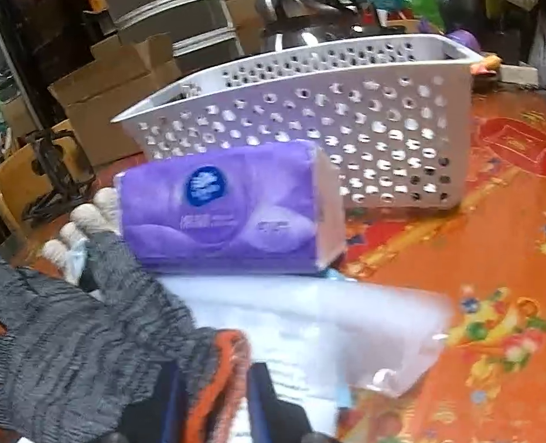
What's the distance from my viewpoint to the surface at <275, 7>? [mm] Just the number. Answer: 479
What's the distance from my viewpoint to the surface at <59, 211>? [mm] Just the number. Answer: 489
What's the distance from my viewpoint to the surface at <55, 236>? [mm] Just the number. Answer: 434
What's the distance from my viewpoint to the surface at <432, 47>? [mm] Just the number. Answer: 333
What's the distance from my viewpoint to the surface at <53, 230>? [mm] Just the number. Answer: 453
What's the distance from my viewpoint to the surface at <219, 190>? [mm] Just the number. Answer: 181
